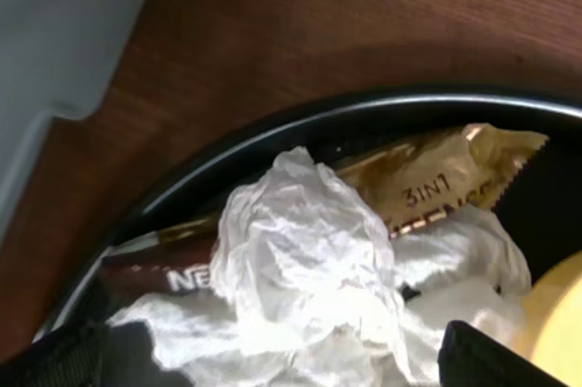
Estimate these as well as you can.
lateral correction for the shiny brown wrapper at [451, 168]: Right.
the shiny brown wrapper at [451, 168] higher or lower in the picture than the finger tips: Higher.
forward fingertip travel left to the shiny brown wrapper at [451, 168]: 0.076 m.
